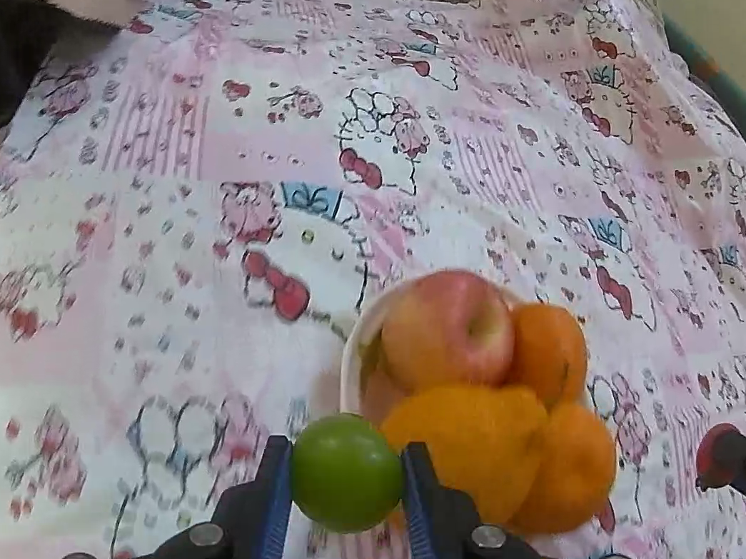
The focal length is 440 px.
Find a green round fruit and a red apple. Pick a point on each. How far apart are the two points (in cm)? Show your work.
Green round fruit: at (345, 472), depth ≈ 11.3 cm
Red apple: at (446, 329), depth ≈ 24.0 cm
Difference in the image plane ≈ 6.9 cm
Depth difference = 24.0 - 11.3 = 12.7 cm
Straight-line distance = sqrt(difference in the image plane^2 + depth difference^2) = sqrt(6.9^2 + 12.7^2) = 14.5 cm
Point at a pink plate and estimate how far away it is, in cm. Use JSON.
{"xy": [353, 354], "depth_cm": 27.0}
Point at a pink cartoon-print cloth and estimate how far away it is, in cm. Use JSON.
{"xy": [270, 168], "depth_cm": 34.1}
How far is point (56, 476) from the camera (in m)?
0.200
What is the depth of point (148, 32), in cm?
34.5
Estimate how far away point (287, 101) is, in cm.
37.1
